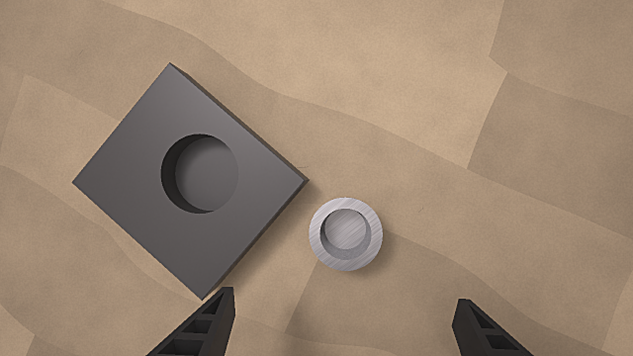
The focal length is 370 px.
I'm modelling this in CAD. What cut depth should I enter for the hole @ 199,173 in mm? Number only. 14
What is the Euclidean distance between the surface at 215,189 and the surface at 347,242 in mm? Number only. 66
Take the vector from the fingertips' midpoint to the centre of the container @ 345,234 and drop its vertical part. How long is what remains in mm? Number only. 22
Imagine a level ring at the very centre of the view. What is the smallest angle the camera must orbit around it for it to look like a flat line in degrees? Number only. 86
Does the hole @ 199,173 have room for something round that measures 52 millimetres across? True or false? False.
